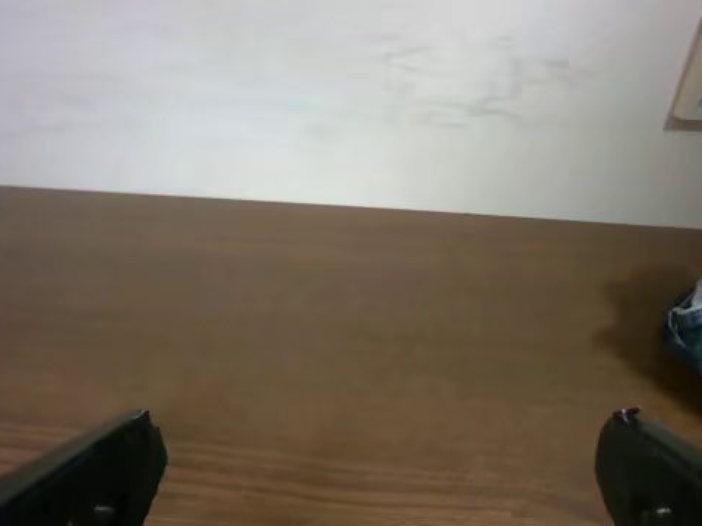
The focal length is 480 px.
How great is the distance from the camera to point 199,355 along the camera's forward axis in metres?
0.369

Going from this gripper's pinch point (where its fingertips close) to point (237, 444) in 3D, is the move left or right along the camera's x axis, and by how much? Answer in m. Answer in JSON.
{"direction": "left", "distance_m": 0.075}

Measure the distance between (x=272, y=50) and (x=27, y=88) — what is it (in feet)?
0.995

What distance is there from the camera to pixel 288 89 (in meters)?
0.559

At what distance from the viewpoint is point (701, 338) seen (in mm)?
303

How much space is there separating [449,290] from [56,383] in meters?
0.328

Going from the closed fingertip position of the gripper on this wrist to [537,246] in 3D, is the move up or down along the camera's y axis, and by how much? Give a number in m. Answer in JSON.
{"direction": "up", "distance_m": 0.054}

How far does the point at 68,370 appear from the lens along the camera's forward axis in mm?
354

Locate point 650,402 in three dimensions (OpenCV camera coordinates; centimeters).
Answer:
(21.7, 10.1, 33.0)

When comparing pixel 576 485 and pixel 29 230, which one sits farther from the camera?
pixel 29 230

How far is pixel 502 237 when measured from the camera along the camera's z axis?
55.9cm

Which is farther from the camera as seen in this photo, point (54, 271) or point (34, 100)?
point (34, 100)

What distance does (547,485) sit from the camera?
0.272 metres

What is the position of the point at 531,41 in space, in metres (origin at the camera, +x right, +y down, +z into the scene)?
(0.200, -0.245, 0.511)

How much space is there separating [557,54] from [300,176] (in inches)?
13.12

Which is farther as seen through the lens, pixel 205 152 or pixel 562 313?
pixel 205 152

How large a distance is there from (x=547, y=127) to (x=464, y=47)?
0.457 ft

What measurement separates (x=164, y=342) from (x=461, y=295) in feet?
0.859

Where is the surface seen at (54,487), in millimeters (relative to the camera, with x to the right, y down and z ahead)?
(-42, 32, 69)

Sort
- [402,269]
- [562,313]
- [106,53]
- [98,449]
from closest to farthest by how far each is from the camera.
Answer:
[98,449] → [562,313] → [402,269] → [106,53]

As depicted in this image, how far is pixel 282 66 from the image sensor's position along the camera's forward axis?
54.7cm

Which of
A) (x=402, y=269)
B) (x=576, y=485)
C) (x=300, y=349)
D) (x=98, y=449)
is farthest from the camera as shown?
(x=402, y=269)

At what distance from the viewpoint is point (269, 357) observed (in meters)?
0.368

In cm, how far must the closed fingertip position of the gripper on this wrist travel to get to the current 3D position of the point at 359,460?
21.1

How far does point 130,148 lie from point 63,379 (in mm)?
357

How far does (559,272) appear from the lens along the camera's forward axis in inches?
19.29

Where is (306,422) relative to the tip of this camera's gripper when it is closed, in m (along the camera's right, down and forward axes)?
(-0.034, 0.070, 0.218)
